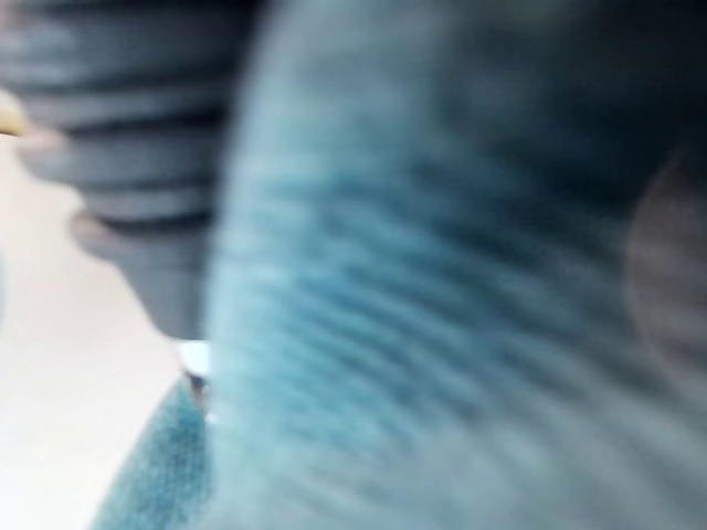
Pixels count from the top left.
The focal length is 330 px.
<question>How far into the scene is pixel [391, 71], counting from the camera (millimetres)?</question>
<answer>45 mm.</answer>
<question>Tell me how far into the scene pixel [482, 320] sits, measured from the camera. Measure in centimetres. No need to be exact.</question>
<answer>That's 8 cm.</answer>
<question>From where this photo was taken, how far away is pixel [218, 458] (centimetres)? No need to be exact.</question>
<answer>Depth: 7 cm.</answer>
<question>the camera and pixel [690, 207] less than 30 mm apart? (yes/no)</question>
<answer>No.</answer>
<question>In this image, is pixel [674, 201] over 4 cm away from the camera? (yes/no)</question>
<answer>Yes.</answer>
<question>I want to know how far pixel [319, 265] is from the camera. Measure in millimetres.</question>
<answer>The depth is 62 mm.</answer>
